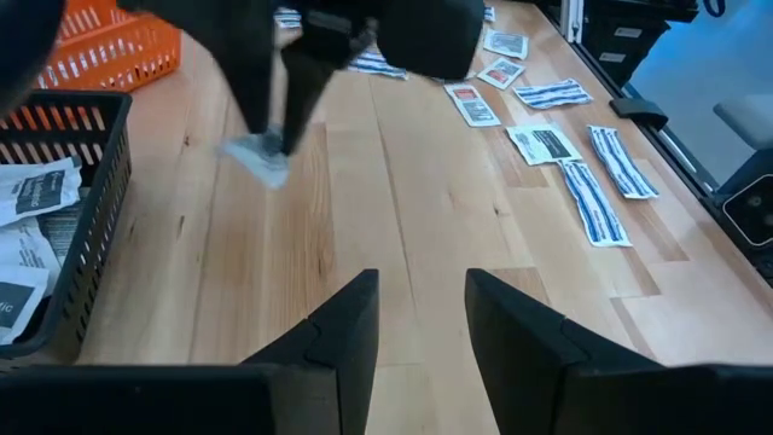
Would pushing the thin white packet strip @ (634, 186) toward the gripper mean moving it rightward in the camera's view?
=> no
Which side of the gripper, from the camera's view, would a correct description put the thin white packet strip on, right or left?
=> right
